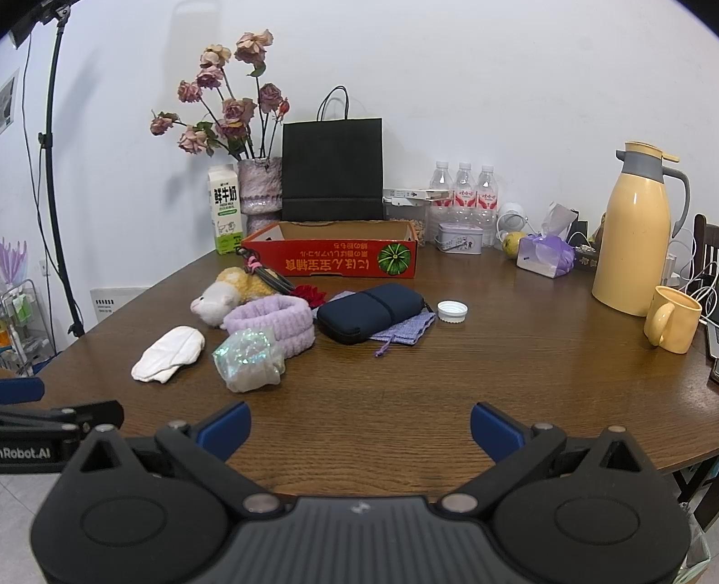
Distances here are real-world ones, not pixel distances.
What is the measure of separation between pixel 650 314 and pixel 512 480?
0.534 metres

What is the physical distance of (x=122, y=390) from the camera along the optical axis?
292 millimetres

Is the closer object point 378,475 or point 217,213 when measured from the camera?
point 378,475

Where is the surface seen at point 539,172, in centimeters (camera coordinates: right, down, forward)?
(50.4, -35.0, 81.8)

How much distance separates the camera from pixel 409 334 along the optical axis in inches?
15.12

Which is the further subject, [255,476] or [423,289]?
[423,289]

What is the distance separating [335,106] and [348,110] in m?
0.037

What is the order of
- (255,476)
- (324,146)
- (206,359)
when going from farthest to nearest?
(324,146), (206,359), (255,476)

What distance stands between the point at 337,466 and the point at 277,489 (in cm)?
4.8

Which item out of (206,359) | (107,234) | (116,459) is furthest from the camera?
(107,234)

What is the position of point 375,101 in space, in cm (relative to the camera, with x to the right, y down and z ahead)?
(4.3, -51.8, 81.2)

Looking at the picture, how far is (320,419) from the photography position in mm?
271

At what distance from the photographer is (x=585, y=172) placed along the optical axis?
789mm

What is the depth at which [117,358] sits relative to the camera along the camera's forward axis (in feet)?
1.158

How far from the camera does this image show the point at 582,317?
18.04 inches

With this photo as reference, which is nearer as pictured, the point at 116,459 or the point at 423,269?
the point at 116,459

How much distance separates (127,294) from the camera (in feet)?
3.616

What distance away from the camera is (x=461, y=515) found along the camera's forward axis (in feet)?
0.162

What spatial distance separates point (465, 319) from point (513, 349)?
3.59 inches

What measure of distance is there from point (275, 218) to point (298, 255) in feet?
0.996

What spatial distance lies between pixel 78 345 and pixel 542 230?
0.896 metres

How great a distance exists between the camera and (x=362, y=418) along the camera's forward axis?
10.71 inches

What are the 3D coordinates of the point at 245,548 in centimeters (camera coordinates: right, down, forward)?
(-1.8, 3.9, 3.9)
